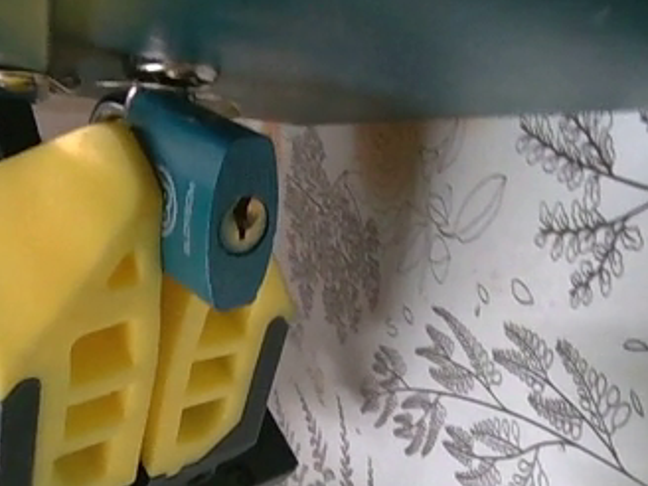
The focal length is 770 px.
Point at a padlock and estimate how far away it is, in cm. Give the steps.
Location: (214, 222)
Edges: (190, 96), (242, 305)
Apparent size = √((242 - 190)² + (305 - 96)²) = 215 px
Real size ≈ 3.0 cm
Depth = focal length · real size / apparent size = 770 · 3.0 / 215 = 10.7 cm
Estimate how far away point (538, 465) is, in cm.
13.2
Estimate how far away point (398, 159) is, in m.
0.175
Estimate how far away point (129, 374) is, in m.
0.121
